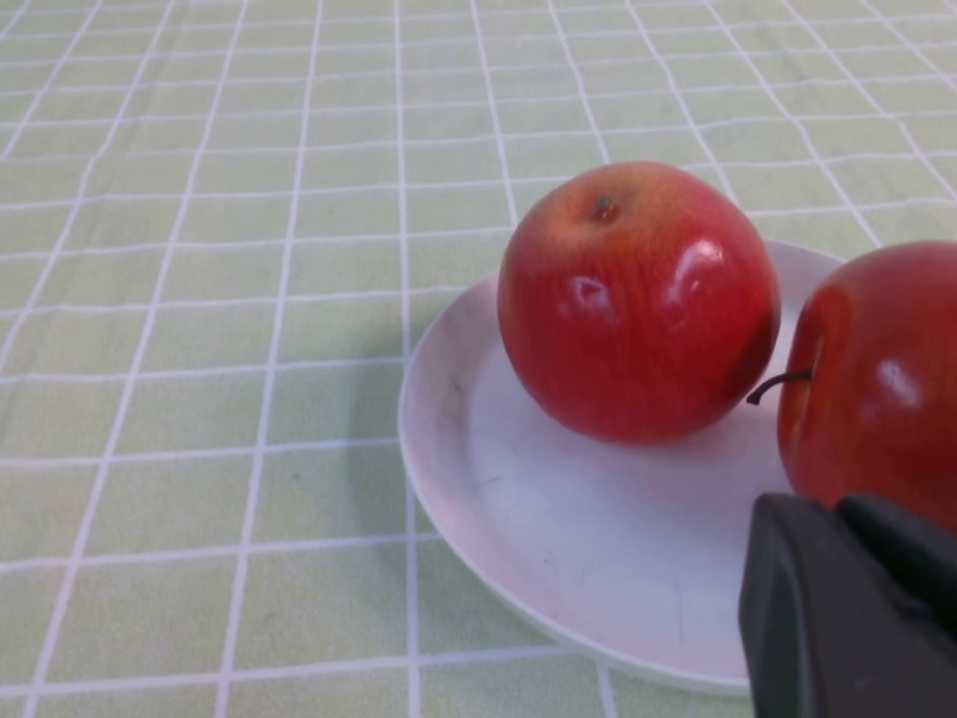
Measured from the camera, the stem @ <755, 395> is 26.0 cm away.
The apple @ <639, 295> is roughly 7.6 cm across.
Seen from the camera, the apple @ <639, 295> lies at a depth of 22.7 cm.
